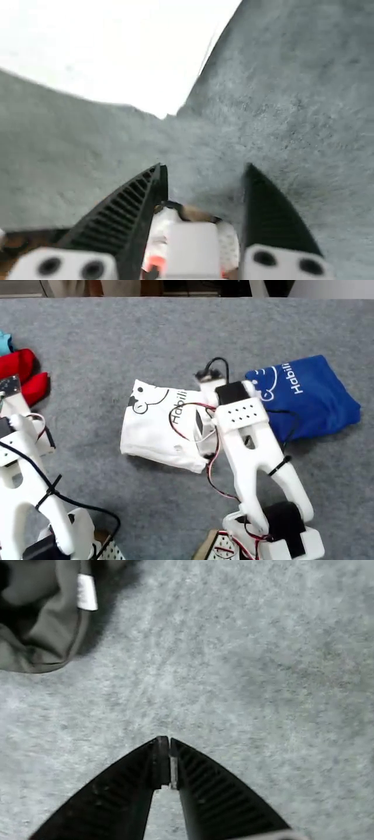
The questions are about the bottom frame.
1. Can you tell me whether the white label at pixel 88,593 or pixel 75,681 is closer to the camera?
white label at pixel 88,593
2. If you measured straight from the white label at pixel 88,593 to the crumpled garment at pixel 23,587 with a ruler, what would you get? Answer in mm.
43
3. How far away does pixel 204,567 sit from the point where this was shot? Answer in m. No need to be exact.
0.17
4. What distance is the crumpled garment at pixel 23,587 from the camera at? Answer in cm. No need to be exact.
16
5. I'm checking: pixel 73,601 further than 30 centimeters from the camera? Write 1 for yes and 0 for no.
0
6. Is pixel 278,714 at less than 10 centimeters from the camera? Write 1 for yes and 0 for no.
0
